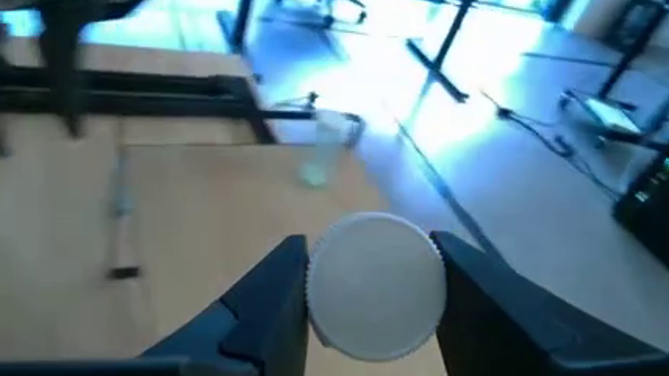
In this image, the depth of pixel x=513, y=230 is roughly 225.8 centimetres.
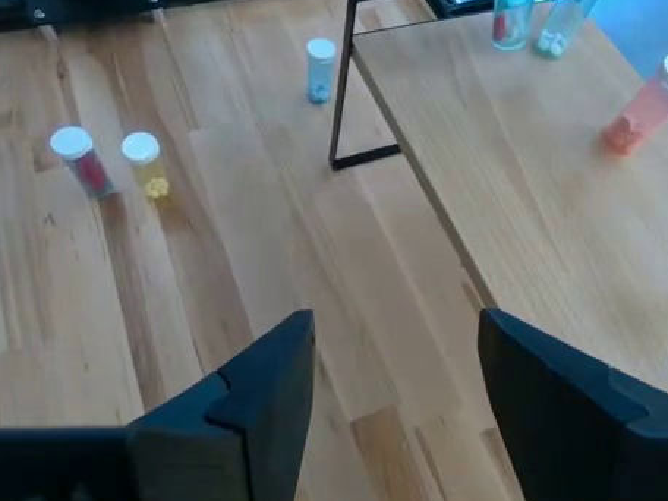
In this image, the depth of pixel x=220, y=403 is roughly 6.5 centimetres.
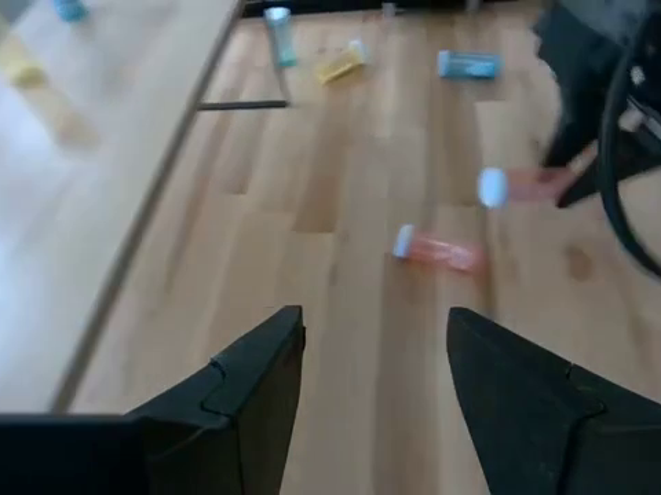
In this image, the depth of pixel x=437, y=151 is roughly 42.8 centimetres.
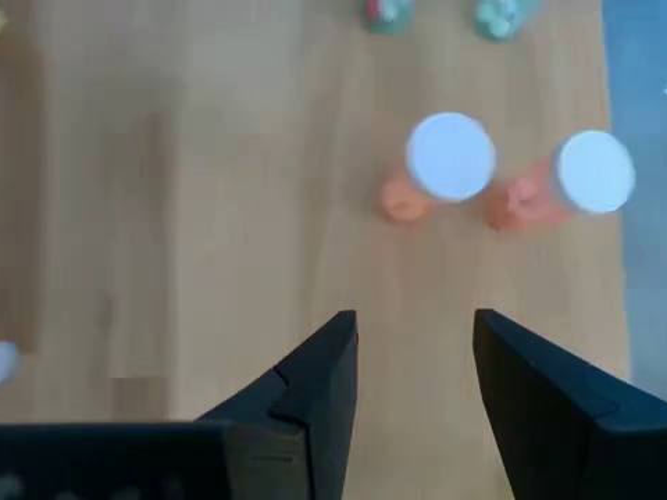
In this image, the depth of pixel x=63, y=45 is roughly 32.9 centimetres.
